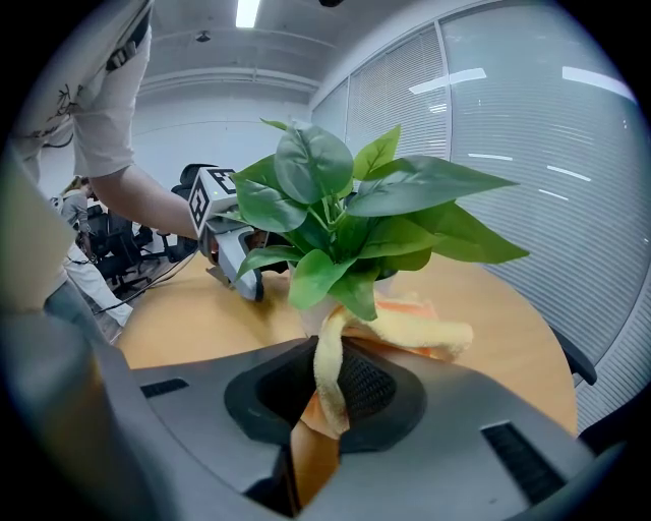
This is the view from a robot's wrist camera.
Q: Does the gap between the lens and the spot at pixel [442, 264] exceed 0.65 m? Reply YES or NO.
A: NO
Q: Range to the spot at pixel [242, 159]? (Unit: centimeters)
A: Its depth is about 192.8 cm.
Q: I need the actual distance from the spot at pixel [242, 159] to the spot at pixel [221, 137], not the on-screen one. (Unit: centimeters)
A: Around 51.3 cm, point to point.
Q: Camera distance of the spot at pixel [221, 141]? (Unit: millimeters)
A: About 1714 mm.
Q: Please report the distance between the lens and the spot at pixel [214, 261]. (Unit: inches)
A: 6.9 in.
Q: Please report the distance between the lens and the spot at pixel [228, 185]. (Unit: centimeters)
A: Looks like 16.8 cm.
